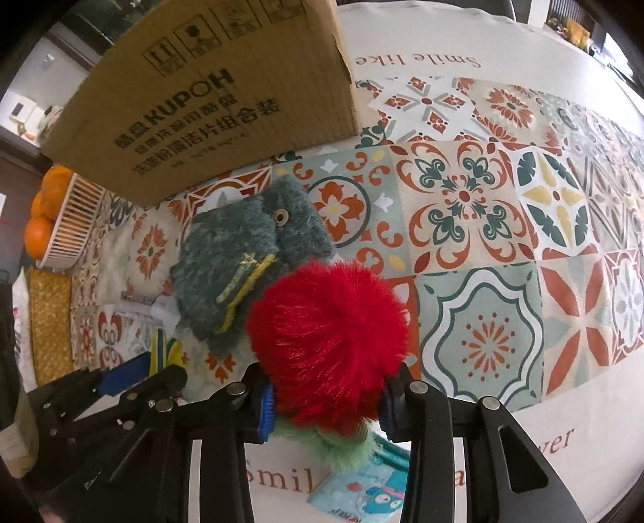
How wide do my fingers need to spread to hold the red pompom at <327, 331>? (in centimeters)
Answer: 5 cm.
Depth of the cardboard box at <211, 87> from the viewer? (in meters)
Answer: 0.10 m.
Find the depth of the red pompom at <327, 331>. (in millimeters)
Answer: 79 mm.
